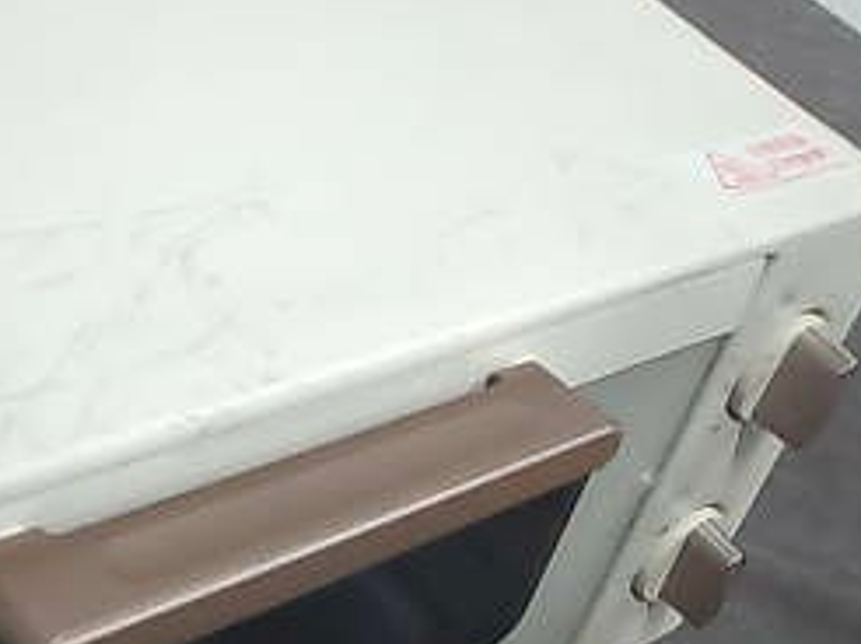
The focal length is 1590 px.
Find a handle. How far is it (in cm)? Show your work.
Position in the image: (285, 519)
Edges: (267, 462), (310, 592)
Span in the image = sqrt((310 - 267)**2 + (592 - 462)**2) = 137 px
Real span ~ 2.5 cm
Distance from the camera = focal length * real span / span in the image = 1590 * 2.5 / 137 = 29.0 cm
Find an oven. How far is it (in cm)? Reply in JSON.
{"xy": [50, 187], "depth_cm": 30.7}
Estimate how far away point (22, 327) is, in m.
0.275
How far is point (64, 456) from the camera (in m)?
0.256
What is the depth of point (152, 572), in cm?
25.9
